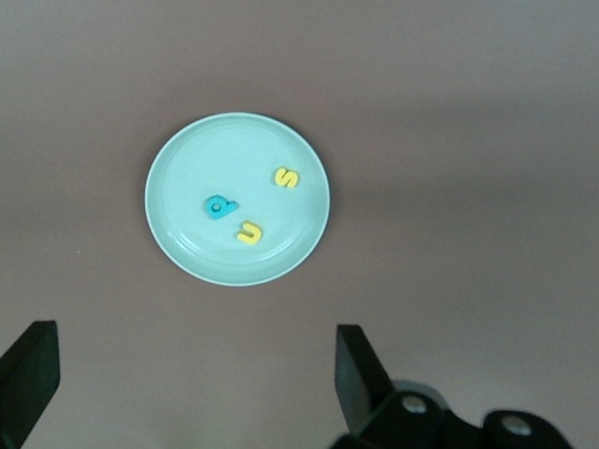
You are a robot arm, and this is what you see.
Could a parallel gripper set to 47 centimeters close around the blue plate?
yes
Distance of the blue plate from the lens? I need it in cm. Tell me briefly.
It's roughly 54.1 centimeters from the lens.
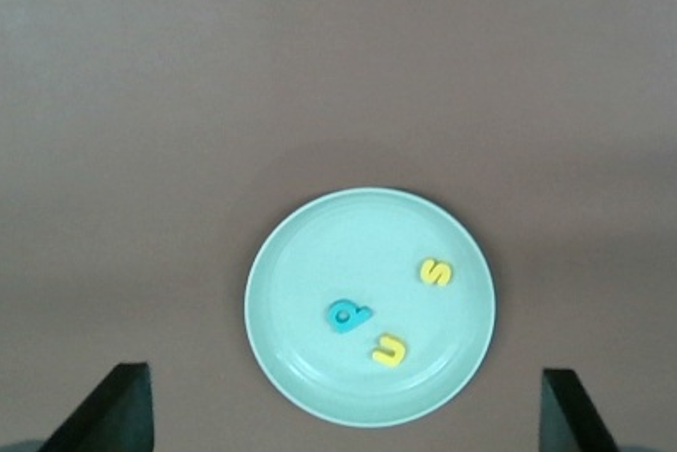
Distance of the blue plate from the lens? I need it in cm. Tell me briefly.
It's roughly 54.0 centimeters from the lens.
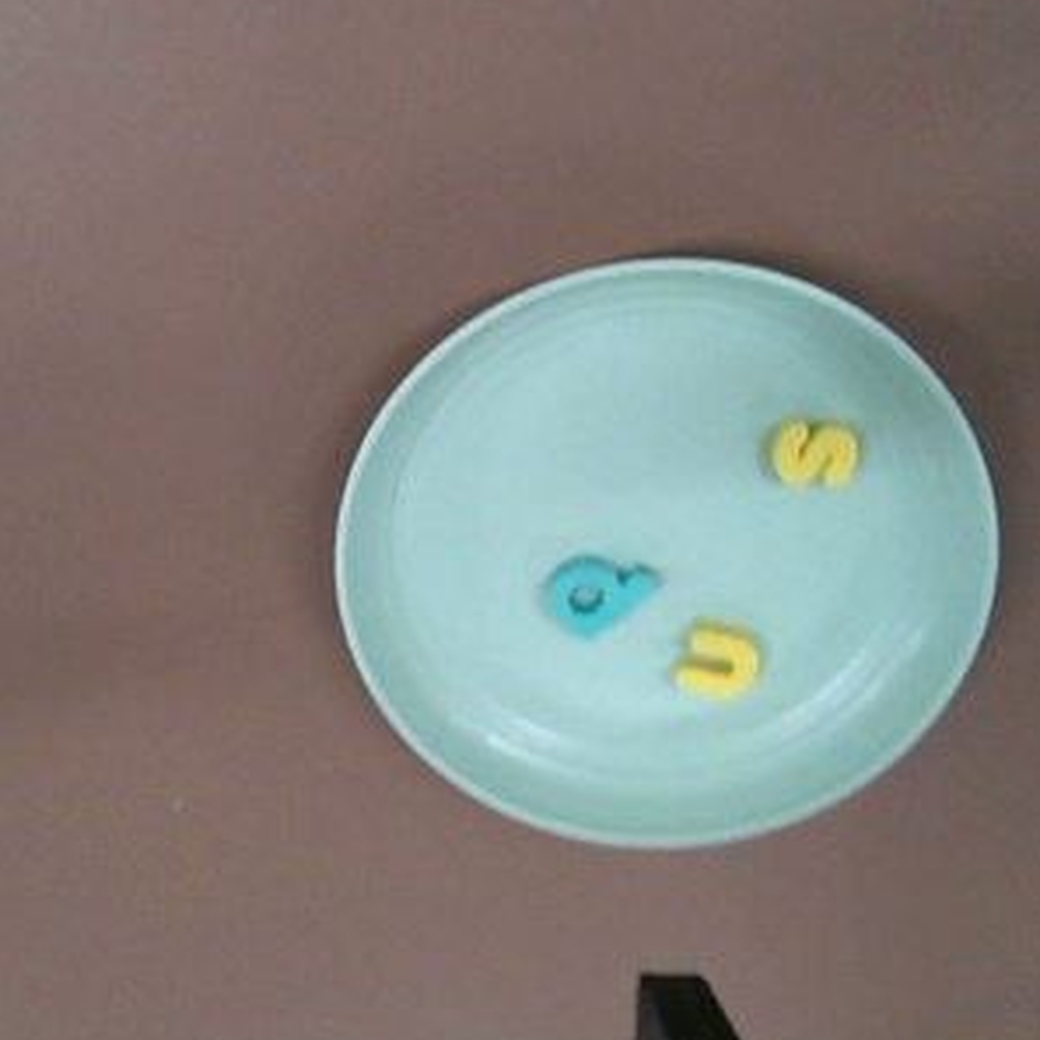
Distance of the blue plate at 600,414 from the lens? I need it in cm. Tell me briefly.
It's roughly 41.8 centimeters from the lens.
